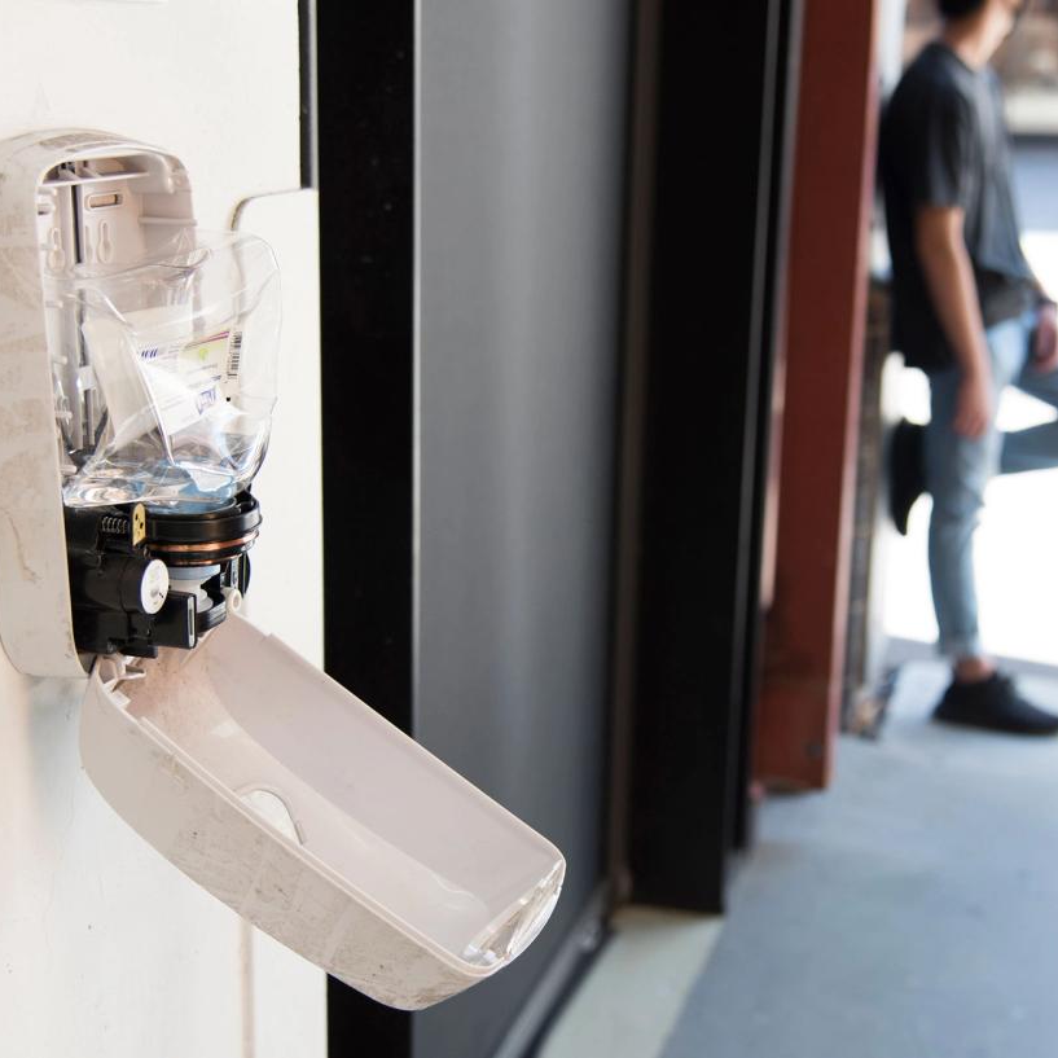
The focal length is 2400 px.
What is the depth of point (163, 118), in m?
2.309
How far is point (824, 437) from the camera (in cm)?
454.0
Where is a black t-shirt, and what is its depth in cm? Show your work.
Location: (957, 174)
Edge pixels: (944, 44), (951, 361)
Size in pixels = sqrt((951 - 944)**2 + (361 - 44)**2) = 317 px
Physical size ~ 62.3 cm
Distance from the camera = focal length * physical size / size in pixels = 2400 * 62.3 / 317 = 471.7 cm
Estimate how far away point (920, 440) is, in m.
5.043
